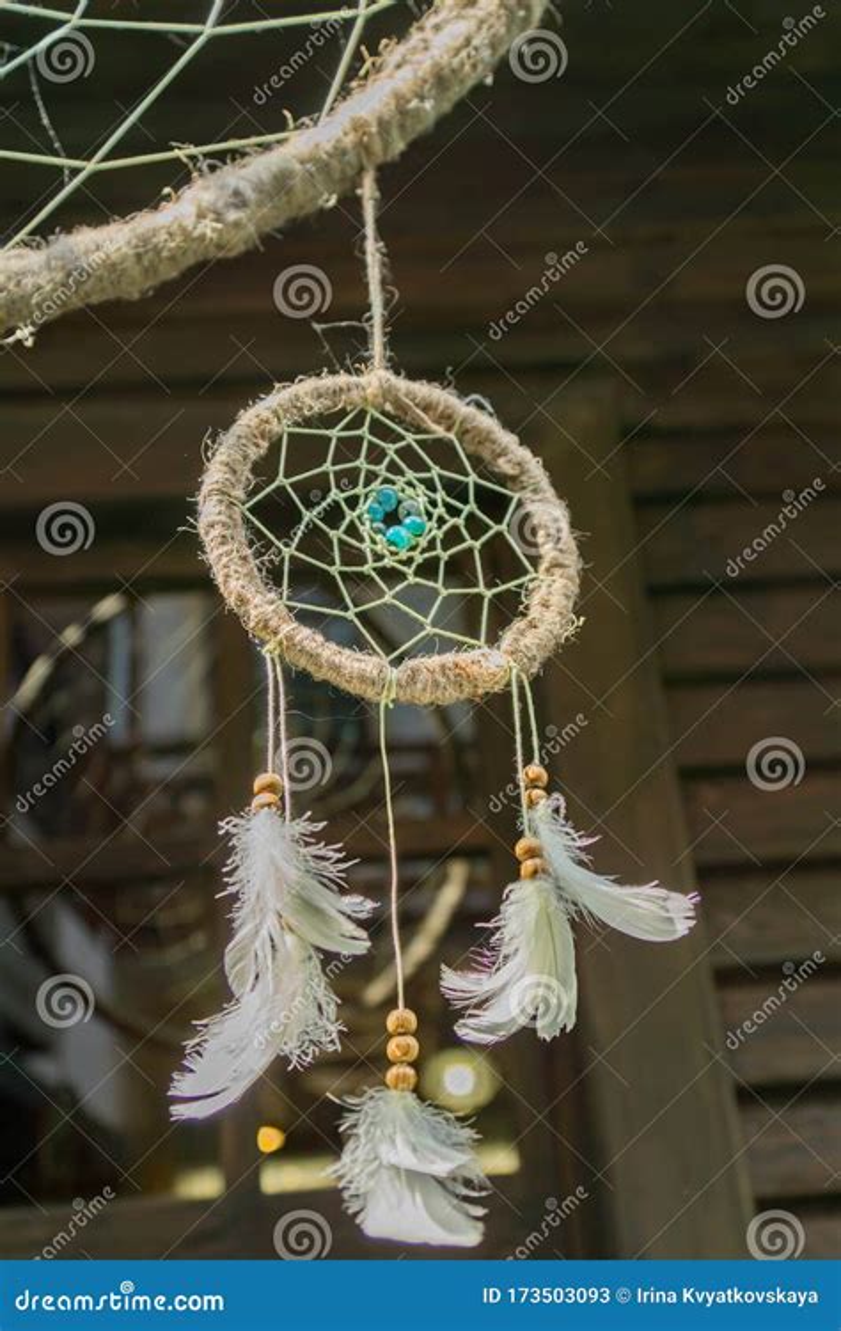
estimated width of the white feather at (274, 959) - 1 in
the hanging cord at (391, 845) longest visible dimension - 4 in
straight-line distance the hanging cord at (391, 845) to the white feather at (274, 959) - 2 in
